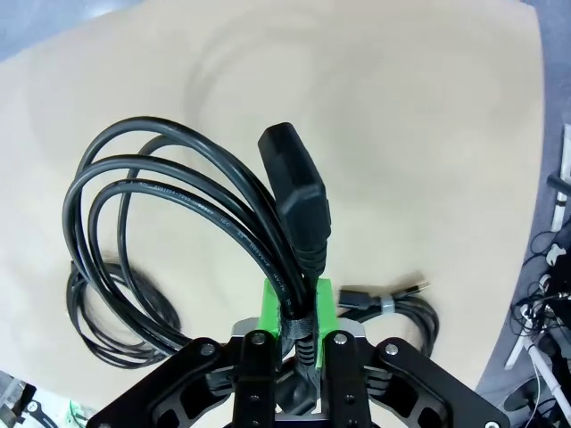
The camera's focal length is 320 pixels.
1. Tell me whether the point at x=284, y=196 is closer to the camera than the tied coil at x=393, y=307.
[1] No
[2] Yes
[2] Yes
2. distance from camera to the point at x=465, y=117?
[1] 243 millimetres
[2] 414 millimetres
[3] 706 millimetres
[1] 243 millimetres
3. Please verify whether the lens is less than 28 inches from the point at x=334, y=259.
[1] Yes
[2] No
[1] Yes
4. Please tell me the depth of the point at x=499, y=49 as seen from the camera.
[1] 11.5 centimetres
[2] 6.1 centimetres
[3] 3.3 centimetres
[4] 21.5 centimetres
[4] 21.5 centimetres
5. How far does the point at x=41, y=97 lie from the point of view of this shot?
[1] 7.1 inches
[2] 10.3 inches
[2] 10.3 inches
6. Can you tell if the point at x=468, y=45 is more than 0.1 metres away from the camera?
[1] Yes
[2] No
[1] Yes
